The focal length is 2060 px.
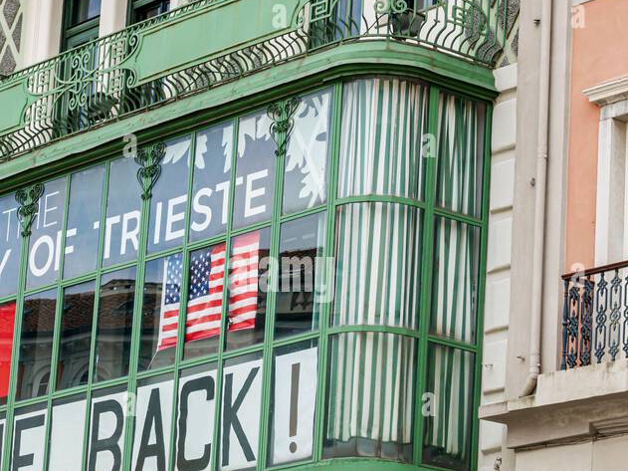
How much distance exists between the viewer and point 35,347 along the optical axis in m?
21.5

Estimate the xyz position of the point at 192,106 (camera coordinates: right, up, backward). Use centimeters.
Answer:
(-120, 128, -2041)

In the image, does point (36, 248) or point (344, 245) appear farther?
point (36, 248)

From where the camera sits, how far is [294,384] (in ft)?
60.7

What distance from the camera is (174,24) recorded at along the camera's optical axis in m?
21.4

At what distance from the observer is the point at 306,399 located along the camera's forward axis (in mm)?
18300

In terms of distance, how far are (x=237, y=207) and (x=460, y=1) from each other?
2978mm

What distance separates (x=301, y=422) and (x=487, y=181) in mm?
2992

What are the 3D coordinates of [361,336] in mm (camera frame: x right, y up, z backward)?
(423, -890, -18222)

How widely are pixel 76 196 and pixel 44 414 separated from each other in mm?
2395

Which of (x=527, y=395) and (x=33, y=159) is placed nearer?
(x=527, y=395)

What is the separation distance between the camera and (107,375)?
20413 millimetres

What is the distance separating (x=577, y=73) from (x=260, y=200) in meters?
3.18

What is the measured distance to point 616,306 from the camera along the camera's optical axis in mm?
17565

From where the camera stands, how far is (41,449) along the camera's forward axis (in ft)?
68.6

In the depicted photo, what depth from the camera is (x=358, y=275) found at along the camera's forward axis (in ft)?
60.3

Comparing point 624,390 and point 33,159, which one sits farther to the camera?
point 33,159

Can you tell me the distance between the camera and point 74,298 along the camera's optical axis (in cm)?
2122

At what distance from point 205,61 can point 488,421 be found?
486cm

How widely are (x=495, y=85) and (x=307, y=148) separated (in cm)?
190

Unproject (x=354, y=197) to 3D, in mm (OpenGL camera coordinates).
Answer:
(369, 342, -18696)
